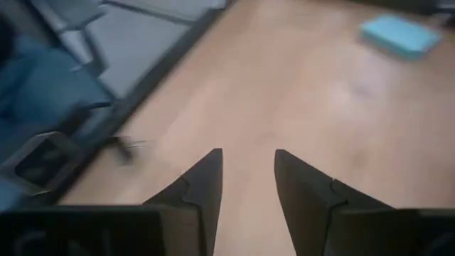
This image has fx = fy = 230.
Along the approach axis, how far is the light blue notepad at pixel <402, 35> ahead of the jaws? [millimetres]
Roughly 232 millimetres.

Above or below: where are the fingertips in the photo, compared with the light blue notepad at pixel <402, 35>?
Below.

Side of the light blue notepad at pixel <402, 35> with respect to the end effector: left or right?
Right.

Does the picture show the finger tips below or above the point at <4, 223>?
Above.

